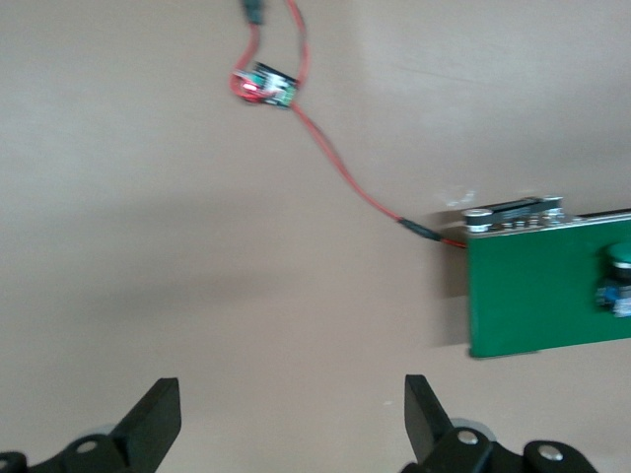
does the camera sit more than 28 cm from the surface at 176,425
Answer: No.
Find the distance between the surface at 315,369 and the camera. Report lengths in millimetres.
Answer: The surface at 315,369 sits about 526 mm away.
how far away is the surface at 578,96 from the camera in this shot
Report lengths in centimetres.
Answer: 44.7 cm.
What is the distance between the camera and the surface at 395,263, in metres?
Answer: 0.491 m.
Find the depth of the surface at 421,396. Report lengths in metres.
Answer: I'd say 0.129 m.
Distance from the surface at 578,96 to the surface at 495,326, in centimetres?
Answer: approx 28.9 cm
